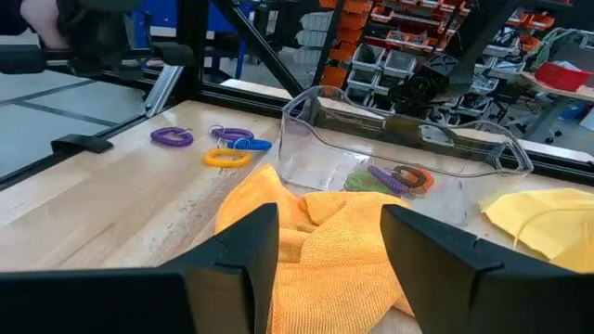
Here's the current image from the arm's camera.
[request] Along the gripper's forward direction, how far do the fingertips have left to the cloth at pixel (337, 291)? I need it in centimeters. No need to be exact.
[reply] In the gripper's forward direction, the gap from the tips to the cloth at pixel (337, 291) measures 9cm.
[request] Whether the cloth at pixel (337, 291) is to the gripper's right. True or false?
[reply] True.
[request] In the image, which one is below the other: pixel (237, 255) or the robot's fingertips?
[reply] In the image, pixel (237, 255) is below the robot's fingertips.
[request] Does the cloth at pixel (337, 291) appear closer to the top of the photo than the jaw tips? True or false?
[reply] False.
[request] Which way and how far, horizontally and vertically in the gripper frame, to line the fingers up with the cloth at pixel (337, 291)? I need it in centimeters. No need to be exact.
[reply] To center the cloth at pixel (337, 291) on the tool axis, the gripper moves 2cm to the right and 12cm down.
